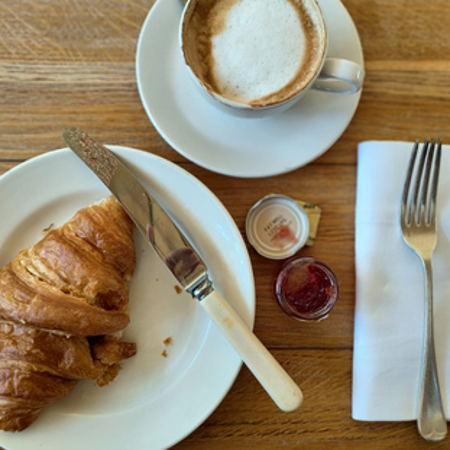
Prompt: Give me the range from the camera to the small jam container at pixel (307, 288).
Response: 48.0 centimetres, roughly.

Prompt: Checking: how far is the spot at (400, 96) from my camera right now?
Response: 50.1 centimetres or so.

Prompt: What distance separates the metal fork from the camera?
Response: About 47.8 centimetres.

